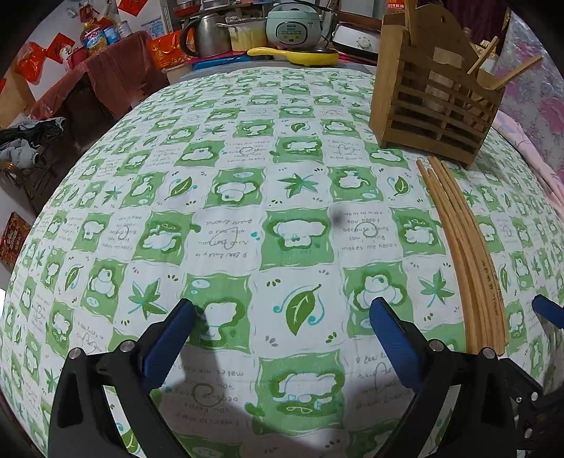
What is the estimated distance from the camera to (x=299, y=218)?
14.5cm

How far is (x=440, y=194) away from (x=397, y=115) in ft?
0.290

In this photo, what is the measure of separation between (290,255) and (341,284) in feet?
0.114

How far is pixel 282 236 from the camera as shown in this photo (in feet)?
0.451

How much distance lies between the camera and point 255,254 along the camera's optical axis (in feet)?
0.428

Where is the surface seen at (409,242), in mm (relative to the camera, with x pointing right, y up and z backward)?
(89, -1, -135)

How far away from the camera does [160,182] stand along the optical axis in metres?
0.170

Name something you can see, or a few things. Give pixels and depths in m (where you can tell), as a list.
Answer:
- holder [437,98]: 0.139 m
- rice cooker [294,23]
- round table [225,116]: 0.236 m
- chopsticks [465,254]: 0.124 m
- yellow pan [300,56]: 0.426 m
- kettle [206,35]

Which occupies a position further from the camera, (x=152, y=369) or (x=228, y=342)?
(x=228, y=342)

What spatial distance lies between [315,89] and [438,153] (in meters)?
0.224

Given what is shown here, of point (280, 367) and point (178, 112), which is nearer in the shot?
point (280, 367)

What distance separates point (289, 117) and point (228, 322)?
0.748 ft

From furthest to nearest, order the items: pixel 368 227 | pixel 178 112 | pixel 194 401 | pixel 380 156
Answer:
pixel 178 112 → pixel 380 156 → pixel 368 227 → pixel 194 401

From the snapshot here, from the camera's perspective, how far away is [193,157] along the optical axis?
7.39 inches

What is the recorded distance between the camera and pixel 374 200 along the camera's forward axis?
155 mm

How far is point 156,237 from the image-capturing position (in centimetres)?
13.7

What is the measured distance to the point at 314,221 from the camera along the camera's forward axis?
14.4cm

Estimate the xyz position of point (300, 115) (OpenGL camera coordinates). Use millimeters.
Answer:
(22, 153, -233)
